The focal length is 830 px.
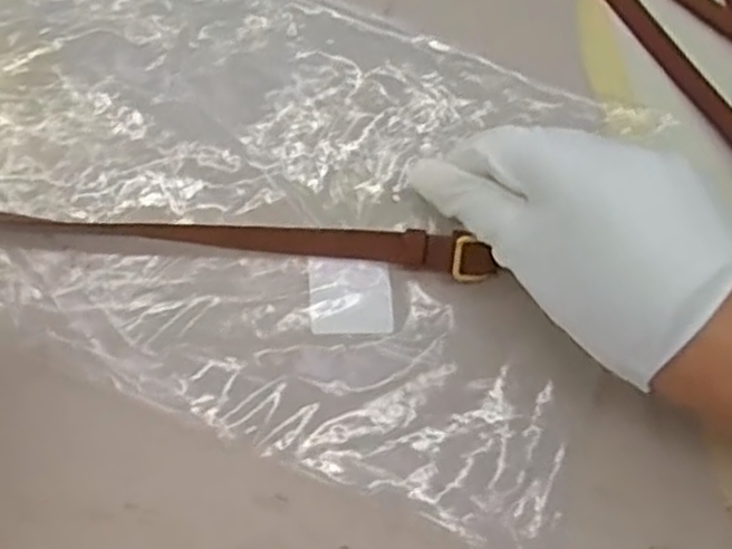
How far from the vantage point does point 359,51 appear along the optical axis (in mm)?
464

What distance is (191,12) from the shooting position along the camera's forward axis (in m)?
0.458

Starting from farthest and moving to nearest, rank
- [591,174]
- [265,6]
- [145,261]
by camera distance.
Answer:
[265,6] > [145,261] > [591,174]

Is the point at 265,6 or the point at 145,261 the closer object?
the point at 145,261

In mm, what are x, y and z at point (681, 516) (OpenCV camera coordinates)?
(138, 108, 394)

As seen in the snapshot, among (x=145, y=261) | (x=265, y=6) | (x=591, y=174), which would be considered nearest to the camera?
(x=591, y=174)

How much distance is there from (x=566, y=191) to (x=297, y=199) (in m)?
0.135

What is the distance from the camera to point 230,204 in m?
0.420

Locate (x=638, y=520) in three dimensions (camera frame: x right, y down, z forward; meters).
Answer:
(0.119, 0.109, 0.390)

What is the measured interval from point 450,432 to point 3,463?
203 millimetres

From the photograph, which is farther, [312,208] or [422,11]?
[422,11]

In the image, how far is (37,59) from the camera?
0.438 metres

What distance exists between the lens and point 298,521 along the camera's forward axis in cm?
36.5

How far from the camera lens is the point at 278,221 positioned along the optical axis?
1.384 ft

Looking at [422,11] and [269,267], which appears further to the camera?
[422,11]

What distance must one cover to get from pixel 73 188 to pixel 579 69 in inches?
11.44

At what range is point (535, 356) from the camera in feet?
1.350

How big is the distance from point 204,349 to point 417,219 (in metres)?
0.128

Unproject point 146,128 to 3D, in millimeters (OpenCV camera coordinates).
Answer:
(-116, -77, 427)

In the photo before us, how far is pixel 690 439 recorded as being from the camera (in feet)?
1.344

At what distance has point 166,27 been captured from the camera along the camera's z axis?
0.455 m

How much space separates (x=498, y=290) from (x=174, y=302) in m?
0.158

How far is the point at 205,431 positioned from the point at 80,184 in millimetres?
145
